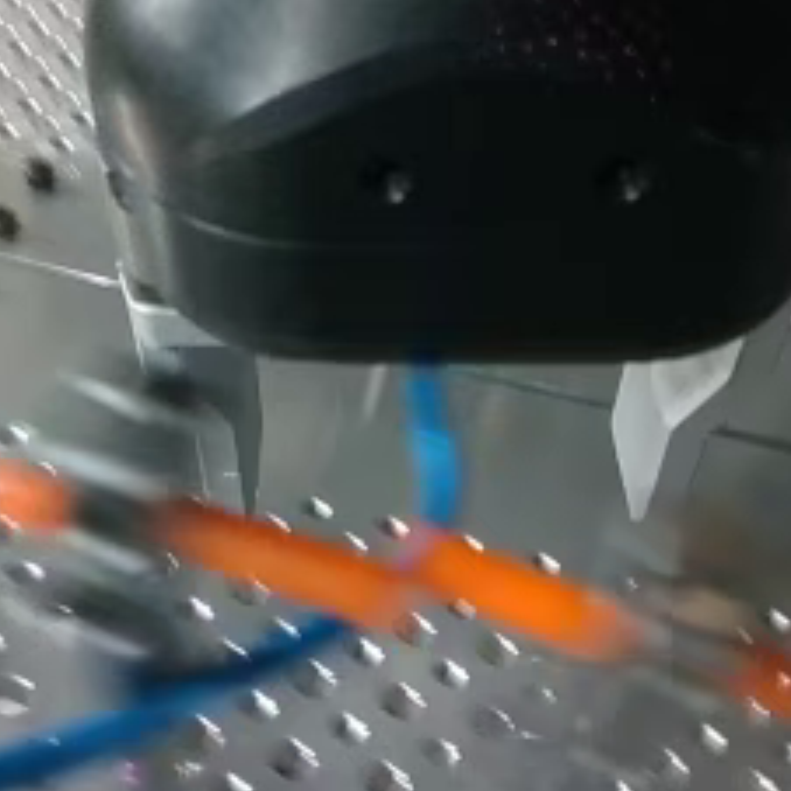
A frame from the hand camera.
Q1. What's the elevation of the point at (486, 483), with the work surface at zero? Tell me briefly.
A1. Its height is 0mm.

